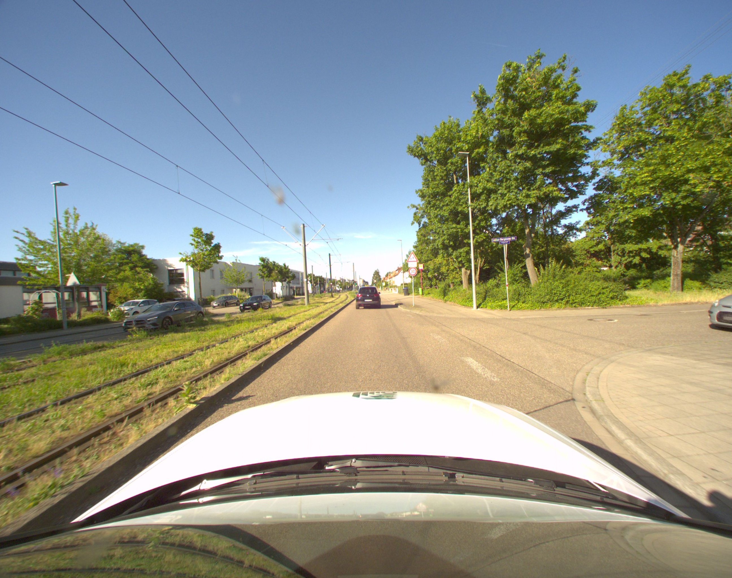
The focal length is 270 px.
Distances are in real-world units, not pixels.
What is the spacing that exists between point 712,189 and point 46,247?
3561 centimetres

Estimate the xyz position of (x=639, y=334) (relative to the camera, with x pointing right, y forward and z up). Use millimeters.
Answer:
(7310, 7462, -1266)

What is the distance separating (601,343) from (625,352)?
816 millimetres

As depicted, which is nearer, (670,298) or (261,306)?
(670,298)

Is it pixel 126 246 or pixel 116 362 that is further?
pixel 126 246

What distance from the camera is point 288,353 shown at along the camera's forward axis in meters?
6.64

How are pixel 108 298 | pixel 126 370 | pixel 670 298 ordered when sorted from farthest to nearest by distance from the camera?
pixel 108 298, pixel 670 298, pixel 126 370

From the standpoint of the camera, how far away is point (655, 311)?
11.8m

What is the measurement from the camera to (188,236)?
2197cm

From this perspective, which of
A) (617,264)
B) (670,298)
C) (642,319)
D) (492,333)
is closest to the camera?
(492,333)

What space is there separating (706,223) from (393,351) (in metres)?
25.2

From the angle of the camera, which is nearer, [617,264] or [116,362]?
[116,362]

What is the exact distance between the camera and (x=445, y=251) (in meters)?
18.9

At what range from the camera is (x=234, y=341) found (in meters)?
8.44

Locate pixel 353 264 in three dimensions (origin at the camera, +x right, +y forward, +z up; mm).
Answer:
(-3981, 62194, 5107)

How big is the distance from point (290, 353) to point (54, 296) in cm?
3171

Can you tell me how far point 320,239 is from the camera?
24075 mm

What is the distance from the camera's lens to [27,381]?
17.8ft

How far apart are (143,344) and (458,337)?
10049 mm

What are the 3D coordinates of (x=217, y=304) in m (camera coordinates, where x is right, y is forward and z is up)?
(-18.83, 33.57, -2.05)

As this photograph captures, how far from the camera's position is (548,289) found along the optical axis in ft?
46.0

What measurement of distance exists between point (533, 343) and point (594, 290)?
398 inches

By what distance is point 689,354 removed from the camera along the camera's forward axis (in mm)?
5251
